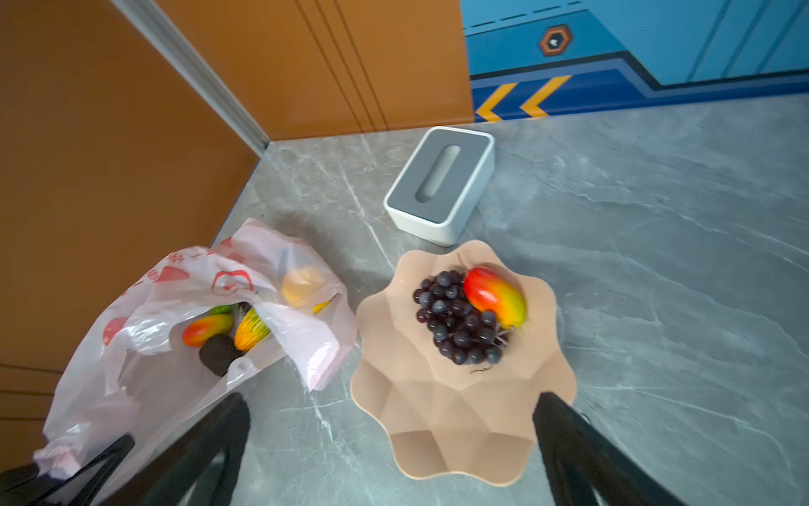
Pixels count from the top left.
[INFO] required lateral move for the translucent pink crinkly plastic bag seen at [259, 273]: Left.
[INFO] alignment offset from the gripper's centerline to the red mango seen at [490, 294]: 11 cm right / 11 cm down.
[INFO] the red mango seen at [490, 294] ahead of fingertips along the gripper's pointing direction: 21 cm.
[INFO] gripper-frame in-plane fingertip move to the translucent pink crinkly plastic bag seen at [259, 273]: 21 cm left / 14 cm down.
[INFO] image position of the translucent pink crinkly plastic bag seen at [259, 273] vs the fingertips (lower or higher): Higher.
